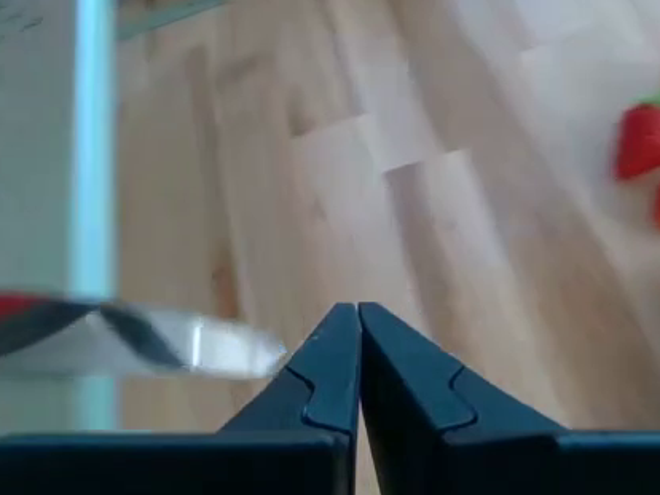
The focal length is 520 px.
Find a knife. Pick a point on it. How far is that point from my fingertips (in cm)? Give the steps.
Where the fingertips would meet: pixel (364, 319), depth ≈ 10.9 cm
Knife: pixel (15, 329), depth ≈ 10.8 cm
Forward = object depth - fingertip depth = 10.8 - 10.9 = -0.1 cm
Right of the fingertips ≈ -7.4 cm
Down from the fingertips ≈ 0.2 cm
Distance = √(forward² + right² + down²) = √((-0.1)² + (-7.4)² + 0.2²) = 7.4 cm
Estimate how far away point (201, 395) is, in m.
0.257
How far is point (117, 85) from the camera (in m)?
0.359
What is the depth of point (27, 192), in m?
0.129
